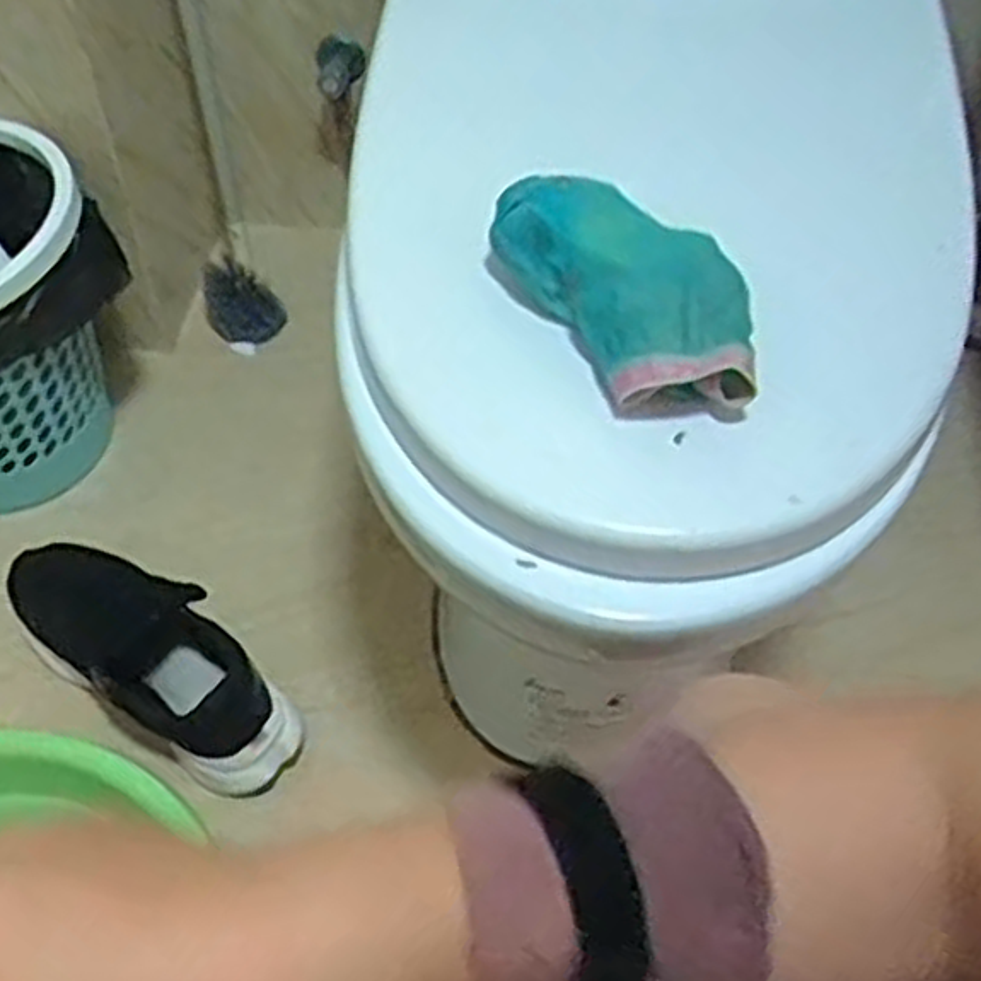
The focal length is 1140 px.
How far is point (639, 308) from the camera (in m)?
0.543
